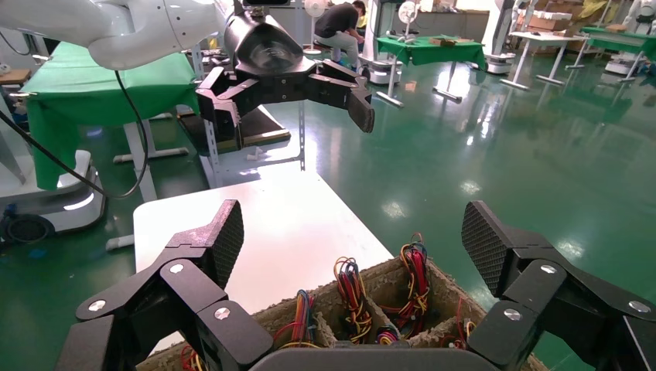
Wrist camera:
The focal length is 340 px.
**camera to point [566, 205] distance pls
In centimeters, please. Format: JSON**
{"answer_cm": 240.1}

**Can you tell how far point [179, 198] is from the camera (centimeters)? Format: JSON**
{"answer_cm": 107.0}

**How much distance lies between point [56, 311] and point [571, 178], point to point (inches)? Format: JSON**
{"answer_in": 136.1}

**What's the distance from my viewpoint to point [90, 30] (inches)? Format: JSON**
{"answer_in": 19.4}

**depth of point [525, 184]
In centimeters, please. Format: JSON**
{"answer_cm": 261.6}

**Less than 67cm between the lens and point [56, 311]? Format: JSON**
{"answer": false}

